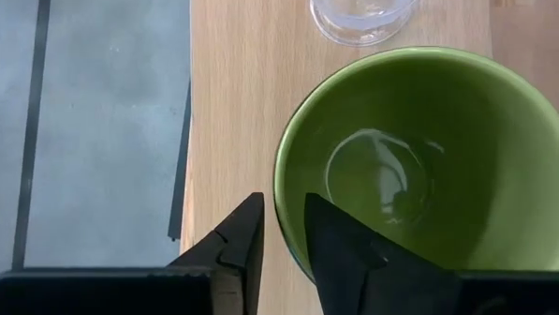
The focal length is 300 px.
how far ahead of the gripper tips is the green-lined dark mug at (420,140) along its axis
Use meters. The green-lined dark mug at (420,140) is 0.042m ahead.
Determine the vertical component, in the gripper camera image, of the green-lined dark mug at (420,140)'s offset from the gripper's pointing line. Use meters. 0.013m up in the wrist view.
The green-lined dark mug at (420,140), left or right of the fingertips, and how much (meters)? 0.066m right.
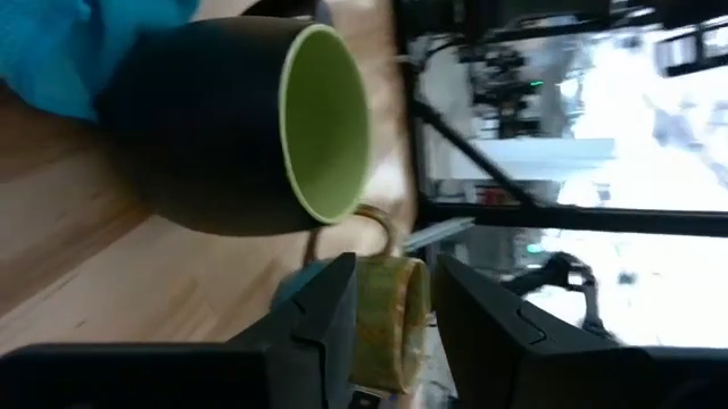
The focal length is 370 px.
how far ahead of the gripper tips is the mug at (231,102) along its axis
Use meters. The mug at (231,102) is 0.044m ahead.
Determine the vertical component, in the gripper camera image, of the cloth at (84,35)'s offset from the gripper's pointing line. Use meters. 0.070m up in the wrist view.
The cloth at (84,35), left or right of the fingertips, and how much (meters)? 0.122m left.
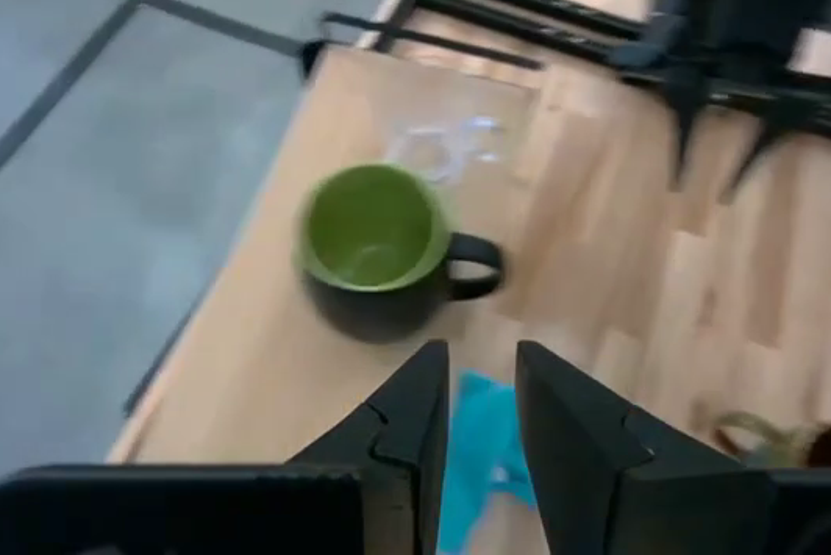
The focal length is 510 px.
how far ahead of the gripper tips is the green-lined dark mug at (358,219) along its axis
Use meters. The green-lined dark mug at (358,219) is 0.240m ahead.
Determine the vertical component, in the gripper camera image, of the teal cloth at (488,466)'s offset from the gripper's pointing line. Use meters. 0.257m down in the wrist view.
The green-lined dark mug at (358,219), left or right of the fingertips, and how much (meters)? 0.069m left.
